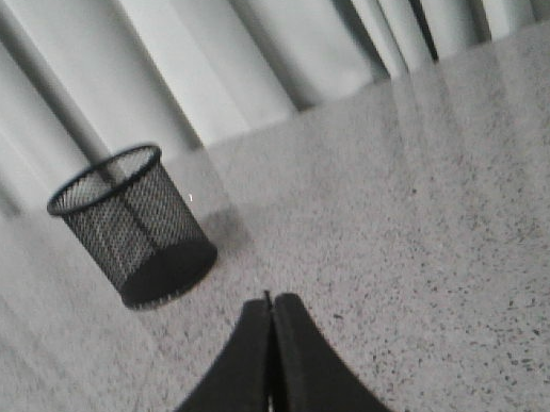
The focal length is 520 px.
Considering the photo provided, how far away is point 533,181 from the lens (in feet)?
1.045

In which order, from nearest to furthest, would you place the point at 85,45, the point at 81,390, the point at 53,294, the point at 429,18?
the point at 81,390
the point at 53,294
the point at 429,18
the point at 85,45

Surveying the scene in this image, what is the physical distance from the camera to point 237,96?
61.8 cm

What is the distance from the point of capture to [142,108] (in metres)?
0.653

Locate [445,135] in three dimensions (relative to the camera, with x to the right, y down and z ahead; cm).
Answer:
(13.5, -5.6, 41.5)

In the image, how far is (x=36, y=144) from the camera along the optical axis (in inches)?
26.66

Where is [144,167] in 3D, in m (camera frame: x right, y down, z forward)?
(-0.087, -0.026, 0.347)

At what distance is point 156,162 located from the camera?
0.356 meters

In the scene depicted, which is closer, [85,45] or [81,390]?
[81,390]

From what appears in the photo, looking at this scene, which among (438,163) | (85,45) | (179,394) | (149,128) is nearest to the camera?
(179,394)

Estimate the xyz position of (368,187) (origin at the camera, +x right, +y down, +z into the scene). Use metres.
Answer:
(0.071, -0.014, 0.398)

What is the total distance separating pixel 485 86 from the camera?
1.505 ft

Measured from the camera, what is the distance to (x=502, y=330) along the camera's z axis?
239 millimetres

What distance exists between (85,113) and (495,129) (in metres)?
0.482

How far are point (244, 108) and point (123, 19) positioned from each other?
17.8 centimetres

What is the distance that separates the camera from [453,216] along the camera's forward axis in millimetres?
323

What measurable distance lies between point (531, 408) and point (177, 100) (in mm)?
531

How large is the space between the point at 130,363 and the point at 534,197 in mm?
267

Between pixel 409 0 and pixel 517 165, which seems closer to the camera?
pixel 517 165

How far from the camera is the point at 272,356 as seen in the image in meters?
0.089

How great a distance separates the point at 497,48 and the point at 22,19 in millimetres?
514

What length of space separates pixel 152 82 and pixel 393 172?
373 mm

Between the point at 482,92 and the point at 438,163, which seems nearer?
the point at 438,163
